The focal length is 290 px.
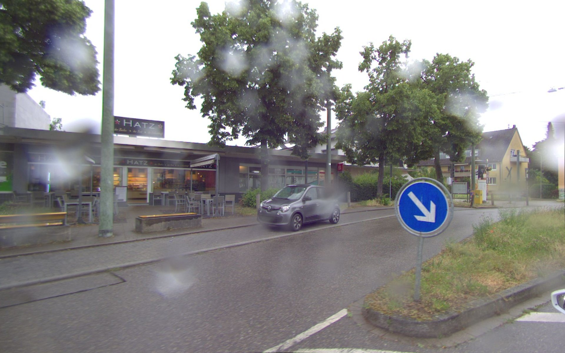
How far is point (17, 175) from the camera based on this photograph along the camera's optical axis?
1516 cm

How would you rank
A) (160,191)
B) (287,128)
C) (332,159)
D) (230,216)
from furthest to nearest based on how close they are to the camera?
(332,159), (160,191), (287,128), (230,216)

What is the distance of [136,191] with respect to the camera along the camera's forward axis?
21.0m

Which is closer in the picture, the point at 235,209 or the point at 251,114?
the point at 235,209

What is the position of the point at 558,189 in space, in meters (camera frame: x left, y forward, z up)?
(-43.26, 45.71, -1.72)

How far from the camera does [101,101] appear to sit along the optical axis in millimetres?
8085

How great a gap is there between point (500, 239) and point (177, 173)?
77.1 feet

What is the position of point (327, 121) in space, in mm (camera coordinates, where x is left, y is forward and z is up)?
(-2773, 18615, 3534)

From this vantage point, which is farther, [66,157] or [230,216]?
[66,157]

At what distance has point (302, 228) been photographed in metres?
10.1

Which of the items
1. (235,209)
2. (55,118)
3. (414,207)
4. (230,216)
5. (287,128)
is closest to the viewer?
(414,207)

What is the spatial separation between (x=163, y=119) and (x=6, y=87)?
7.44 metres

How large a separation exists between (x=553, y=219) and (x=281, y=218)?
7915 mm

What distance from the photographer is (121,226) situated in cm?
933

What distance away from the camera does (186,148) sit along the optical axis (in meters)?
18.4

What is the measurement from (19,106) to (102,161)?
1248 cm

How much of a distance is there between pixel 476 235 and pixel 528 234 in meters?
0.98

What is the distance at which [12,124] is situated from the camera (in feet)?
48.7

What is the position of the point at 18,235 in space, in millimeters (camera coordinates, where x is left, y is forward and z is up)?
(6167, 6722, -1265)

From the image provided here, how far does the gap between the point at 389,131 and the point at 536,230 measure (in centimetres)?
1332

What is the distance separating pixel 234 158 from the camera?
21.4m

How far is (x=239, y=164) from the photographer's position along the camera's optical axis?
21.8 metres

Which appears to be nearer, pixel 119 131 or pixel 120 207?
pixel 120 207
